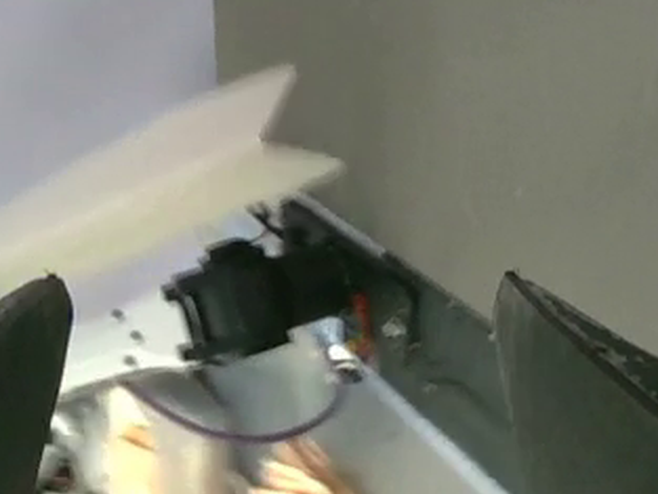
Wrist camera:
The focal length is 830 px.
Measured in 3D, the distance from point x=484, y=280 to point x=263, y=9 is 0.326 metres.
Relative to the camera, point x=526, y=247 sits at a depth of 0.509 metres.
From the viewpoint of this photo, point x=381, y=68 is 0.589 metres away.
